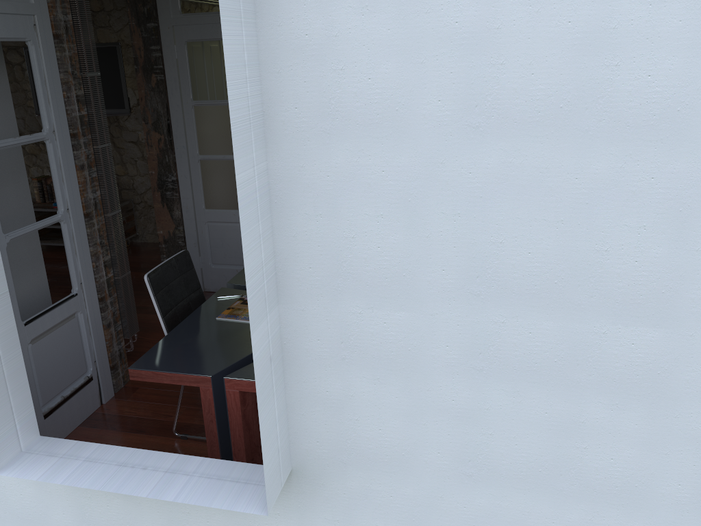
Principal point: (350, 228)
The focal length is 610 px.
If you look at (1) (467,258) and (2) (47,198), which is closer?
(1) (467,258)

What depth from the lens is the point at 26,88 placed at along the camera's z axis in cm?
651

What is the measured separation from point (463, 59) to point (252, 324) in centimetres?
85

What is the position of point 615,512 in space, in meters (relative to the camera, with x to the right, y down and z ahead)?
(0.74, 0.80, 1.71)

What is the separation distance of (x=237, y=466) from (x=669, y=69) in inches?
65.7

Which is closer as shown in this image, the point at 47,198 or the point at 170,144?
the point at 170,144

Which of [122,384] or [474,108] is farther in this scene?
[122,384]

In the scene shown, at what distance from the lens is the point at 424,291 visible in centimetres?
165

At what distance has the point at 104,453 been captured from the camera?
2.05 meters

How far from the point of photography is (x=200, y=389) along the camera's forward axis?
8.50 ft

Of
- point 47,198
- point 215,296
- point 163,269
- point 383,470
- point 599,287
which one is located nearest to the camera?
point 599,287

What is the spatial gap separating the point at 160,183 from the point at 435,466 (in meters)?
3.89

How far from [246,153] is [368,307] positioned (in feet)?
1.80

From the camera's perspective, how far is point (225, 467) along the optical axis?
1.95 m

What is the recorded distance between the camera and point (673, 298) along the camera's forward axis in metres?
1.50

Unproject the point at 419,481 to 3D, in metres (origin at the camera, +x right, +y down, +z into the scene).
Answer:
(0.21, 0.76, 1.83)

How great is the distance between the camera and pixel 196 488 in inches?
73.4

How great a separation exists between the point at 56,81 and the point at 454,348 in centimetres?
256

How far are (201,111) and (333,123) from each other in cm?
346

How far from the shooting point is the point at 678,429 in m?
1.59

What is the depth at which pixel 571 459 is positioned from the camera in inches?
66.6

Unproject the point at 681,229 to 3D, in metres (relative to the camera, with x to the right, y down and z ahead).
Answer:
(0.79, 0.00, 1.45)

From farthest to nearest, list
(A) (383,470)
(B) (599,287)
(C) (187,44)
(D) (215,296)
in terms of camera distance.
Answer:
1. (C) (187,44)
2. (D) (215,296)
3. (A) (383,470)
4. (B) (599,287)
